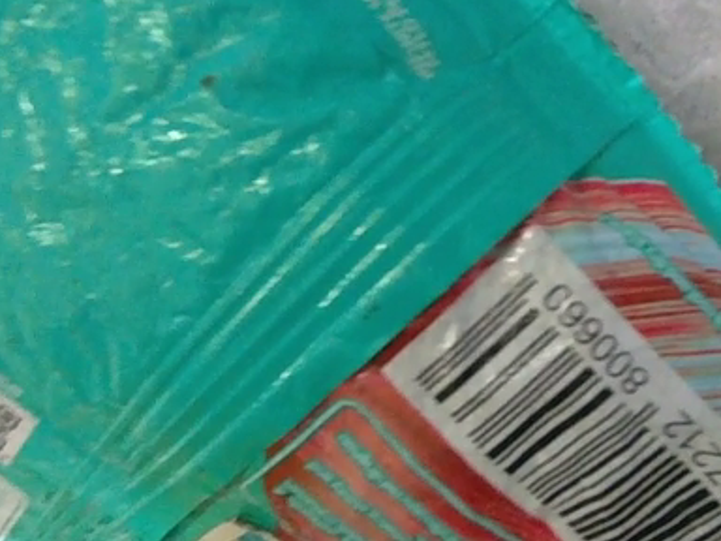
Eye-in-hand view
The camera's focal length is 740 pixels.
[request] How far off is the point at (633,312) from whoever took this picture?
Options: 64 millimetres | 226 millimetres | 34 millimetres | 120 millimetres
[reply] 64 millimetres
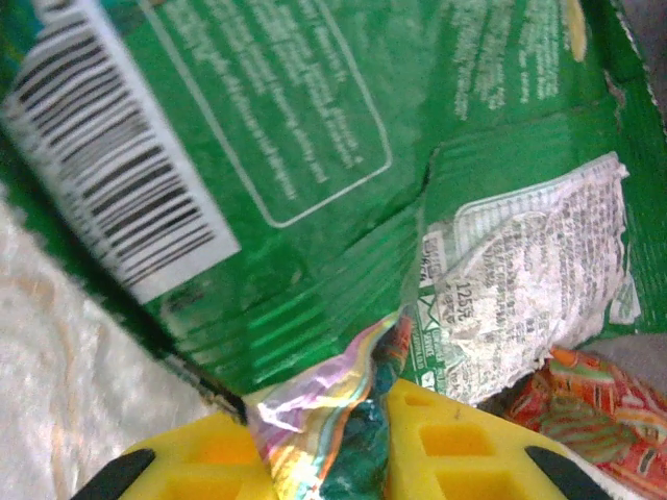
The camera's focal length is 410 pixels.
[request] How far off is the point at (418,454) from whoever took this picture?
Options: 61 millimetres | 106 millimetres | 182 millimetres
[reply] 61 millimetres
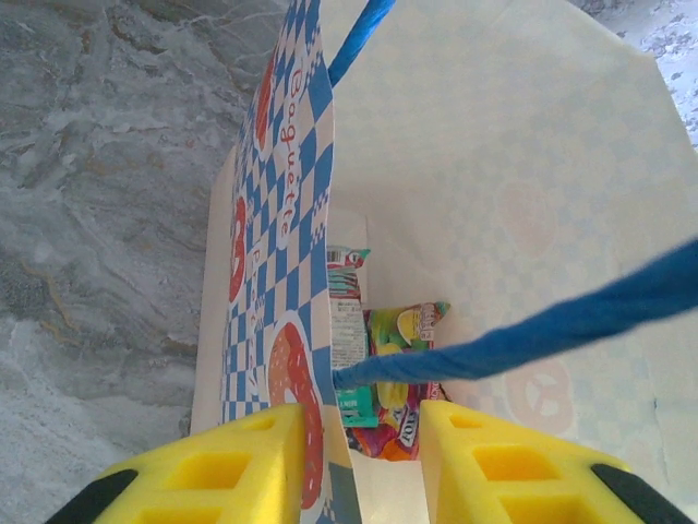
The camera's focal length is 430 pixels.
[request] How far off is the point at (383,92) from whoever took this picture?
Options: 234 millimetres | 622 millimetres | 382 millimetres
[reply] 234 millimetres
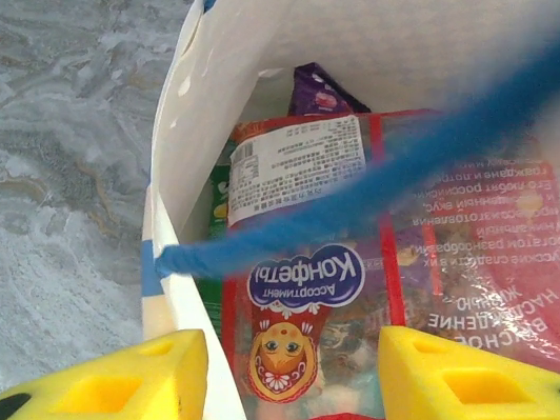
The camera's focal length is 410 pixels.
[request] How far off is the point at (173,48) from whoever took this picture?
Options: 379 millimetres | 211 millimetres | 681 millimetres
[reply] 379 millimetres
